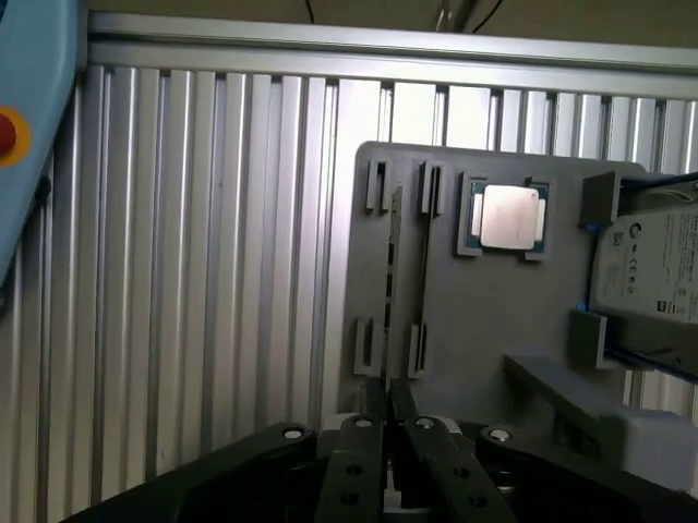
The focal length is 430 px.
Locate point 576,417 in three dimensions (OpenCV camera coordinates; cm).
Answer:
(11.1, 7.4, 20.7)

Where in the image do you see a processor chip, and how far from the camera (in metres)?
(506, 215), 0.288 metres

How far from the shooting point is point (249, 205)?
0.309 metres

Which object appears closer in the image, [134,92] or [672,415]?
[672,415]

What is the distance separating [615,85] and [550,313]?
0.173 meters

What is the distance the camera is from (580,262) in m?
0.303

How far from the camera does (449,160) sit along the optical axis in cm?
30.1

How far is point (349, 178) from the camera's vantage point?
30.7 cm

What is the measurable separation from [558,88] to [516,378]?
0.212 metres

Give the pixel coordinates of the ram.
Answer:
[394, 274]

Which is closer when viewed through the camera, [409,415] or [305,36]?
[409,415]

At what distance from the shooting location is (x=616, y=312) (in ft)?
0.882

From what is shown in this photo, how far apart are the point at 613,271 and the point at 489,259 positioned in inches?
3.04

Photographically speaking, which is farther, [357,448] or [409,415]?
[409,415]

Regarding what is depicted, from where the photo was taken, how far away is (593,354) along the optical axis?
0.271 m

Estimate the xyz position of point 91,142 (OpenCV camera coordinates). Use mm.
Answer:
(-185, -90, 305)

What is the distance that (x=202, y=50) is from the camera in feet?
1.000

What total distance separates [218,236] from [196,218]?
2.0 centimetres

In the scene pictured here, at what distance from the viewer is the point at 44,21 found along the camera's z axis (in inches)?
10.26
